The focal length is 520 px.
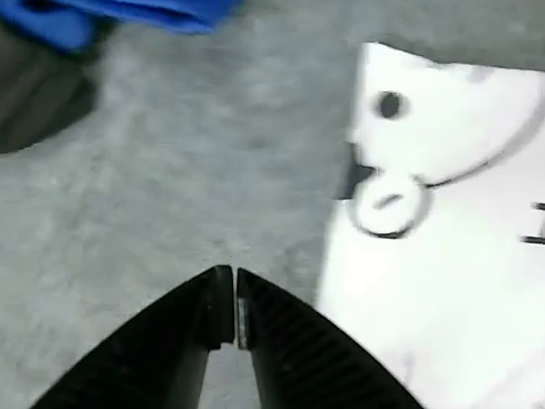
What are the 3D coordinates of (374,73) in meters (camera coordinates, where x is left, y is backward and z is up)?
(-0.037, -0.191, 0.048)

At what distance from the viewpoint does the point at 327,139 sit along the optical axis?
7.77 inches

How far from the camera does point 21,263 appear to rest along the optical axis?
0.210 m

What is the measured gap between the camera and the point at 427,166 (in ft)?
0.665

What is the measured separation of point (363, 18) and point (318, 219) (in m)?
0.077

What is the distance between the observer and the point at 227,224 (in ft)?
0.676

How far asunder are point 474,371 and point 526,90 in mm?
121

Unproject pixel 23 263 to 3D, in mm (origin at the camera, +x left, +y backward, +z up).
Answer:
(102, -210, -24)

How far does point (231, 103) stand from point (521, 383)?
177 mm

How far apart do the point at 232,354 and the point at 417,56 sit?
14.2 cm

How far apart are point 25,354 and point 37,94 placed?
0.115 m

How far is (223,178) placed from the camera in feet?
0.658

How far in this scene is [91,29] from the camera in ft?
0.595

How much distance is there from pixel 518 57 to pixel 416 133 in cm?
4.4

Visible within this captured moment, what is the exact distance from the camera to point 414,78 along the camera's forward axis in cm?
19.2

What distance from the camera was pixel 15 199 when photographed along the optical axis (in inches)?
7.88

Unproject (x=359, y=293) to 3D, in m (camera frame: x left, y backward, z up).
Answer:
(-0.036, -0.218, -0.037)

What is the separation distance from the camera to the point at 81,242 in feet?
0.681
